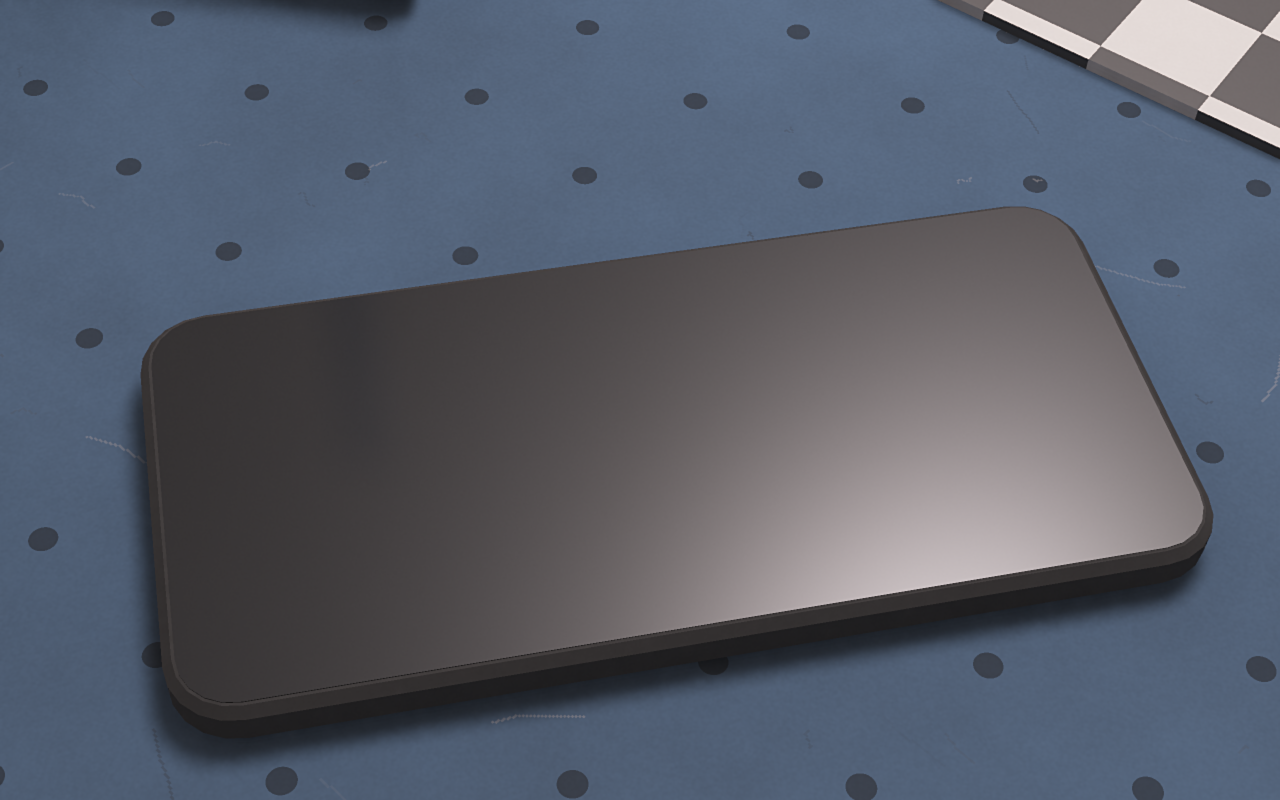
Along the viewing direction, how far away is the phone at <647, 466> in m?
The phone at <647, 466> lies at roughly 0.308 m from the camera.
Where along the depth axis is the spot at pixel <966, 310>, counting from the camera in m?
The spot at pixel <966, 310> lies at roughly 0.331 m from the camera.
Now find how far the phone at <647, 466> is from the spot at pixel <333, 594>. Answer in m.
Going straight from the spot at pixel <333, 594> to the phone at <647, 466> covers 0.053 m.
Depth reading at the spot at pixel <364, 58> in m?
Measured from the camera, the spot at pixel <364, 58> is 0.379 m away.
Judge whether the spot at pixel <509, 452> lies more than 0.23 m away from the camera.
yes
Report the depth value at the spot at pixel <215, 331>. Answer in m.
The z-distance from the camera to the spot at pixel <215, 331> is 0.323 m.
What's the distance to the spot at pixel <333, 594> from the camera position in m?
Looking through the camera, the spot at pixel <333, 594> is about 0.291 m away.
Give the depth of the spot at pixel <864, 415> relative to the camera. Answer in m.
The spot at pixel <864, 415> sits 0.316 m from the camera.
